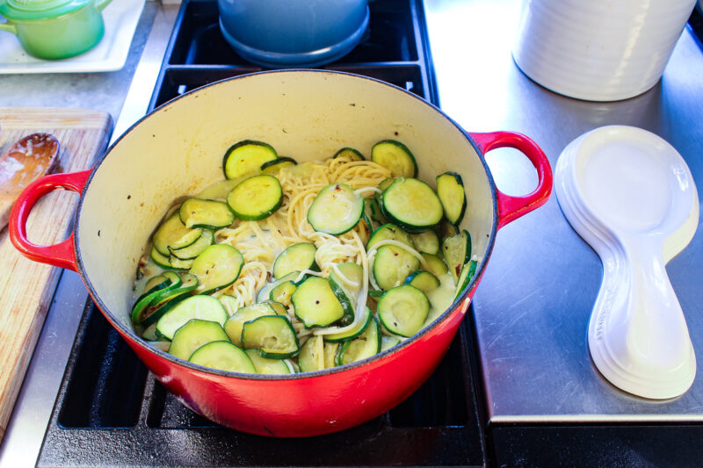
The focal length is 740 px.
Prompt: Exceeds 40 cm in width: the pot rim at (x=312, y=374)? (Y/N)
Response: N

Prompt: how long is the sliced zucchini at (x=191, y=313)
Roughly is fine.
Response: about 5 cm

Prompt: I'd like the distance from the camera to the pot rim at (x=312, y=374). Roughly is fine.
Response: about 39 cm

